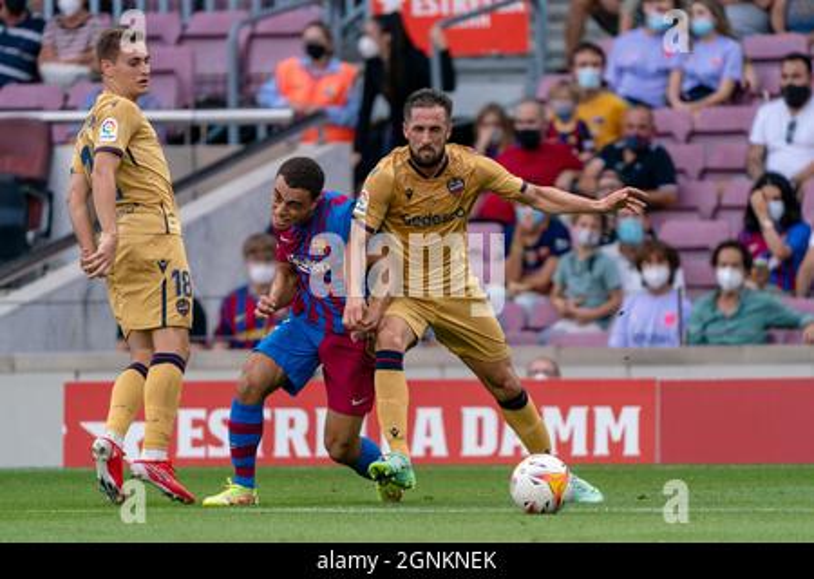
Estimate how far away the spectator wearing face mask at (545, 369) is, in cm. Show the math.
Edge pixels: (526, 369), (560, 369)
Actual size ≈ 24.8 cm
Apparent size = 560 - 526 = 34 px
Focal length ≈ 2540 px
Depth = focal length · actual size / apparent size = 2540 · 24.8 / 34 = 1852.7 cm
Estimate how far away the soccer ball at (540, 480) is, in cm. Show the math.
Edge pixels: (509, 484), (570, 484)
Actual size ≈ 29.3 cm
Apparent size = 570 - 509 = 61 px
Depth = focal length · actual size / apparent size = 2540 · 29.3 / 61 = 1220.0 cm
